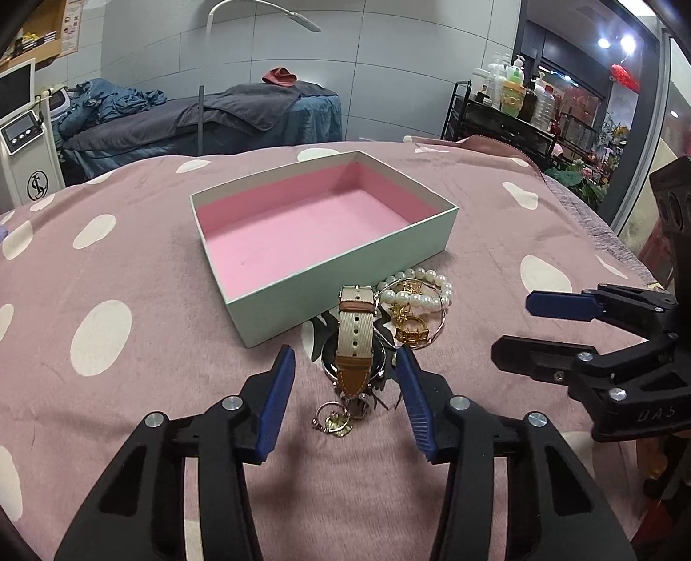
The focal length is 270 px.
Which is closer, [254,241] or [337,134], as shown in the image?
[254,241]

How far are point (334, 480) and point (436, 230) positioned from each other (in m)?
0.197

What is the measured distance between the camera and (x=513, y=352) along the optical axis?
0.108m

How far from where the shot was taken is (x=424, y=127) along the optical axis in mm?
1176

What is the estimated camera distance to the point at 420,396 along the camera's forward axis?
0.276 feet

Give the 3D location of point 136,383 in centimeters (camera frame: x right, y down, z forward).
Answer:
(-13.4, 6.6, 12.8)

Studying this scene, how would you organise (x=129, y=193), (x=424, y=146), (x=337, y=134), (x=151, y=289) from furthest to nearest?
(x=337, y=134), (x=424, y=146), (x=129, y=193), (x=151, y=289)

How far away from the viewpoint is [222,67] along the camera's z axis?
1121mm

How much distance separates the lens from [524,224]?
28.9 centimetres

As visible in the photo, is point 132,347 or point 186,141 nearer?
point 132,347

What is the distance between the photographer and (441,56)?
90.0cm

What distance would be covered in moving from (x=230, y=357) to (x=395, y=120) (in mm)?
1379

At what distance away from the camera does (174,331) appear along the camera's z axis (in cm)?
16.4

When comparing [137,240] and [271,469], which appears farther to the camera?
[137,240]

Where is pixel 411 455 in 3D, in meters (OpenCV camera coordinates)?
(0.036, 0.095, 0.123)

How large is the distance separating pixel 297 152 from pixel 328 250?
265 millimetres

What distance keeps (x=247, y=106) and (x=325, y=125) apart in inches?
13.23

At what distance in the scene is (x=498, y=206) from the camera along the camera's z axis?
31.3cm

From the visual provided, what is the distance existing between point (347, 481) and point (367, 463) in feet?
0.048

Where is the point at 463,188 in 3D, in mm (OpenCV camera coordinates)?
(164, -129, 341)

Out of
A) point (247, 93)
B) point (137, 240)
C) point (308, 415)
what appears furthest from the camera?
point (247, 93)

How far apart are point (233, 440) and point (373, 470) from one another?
0.090 metres

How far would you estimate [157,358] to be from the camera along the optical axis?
146 mm
